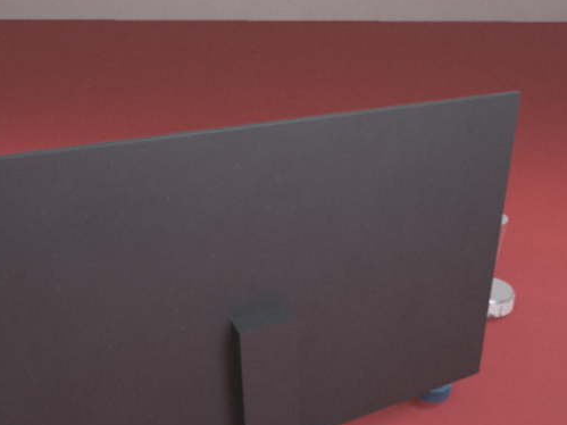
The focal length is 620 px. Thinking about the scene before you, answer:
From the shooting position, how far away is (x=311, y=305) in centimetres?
60.0

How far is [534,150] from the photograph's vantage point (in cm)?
180.3

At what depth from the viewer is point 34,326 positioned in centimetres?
49.7

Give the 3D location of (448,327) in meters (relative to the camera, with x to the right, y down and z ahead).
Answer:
(0.189, 0.132, 0.696)

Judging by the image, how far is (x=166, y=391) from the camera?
571 millimetres

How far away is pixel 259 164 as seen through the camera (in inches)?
20.45

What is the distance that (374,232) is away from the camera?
597mm

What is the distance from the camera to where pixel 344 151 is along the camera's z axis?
548mm

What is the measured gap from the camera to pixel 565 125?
2.029 metres

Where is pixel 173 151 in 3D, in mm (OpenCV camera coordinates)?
(-83, -46, 487)

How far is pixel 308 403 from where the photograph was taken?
0.651 m
